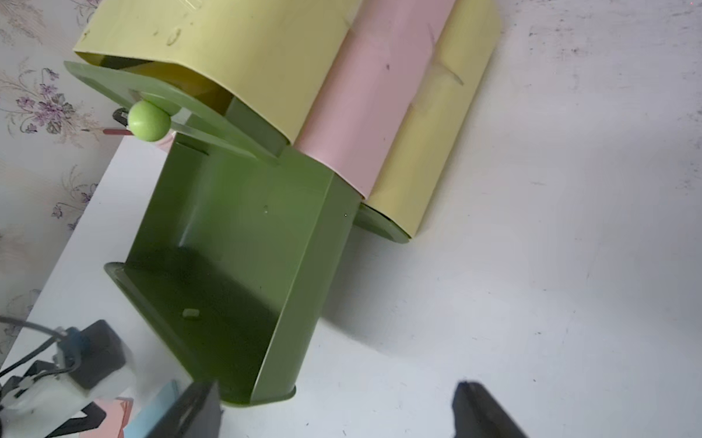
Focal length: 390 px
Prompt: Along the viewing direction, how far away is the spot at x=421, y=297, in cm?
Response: Close to 30.9cm.

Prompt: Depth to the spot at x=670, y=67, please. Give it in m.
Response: That's 0.277m.

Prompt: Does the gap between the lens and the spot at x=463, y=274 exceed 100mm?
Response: Yes

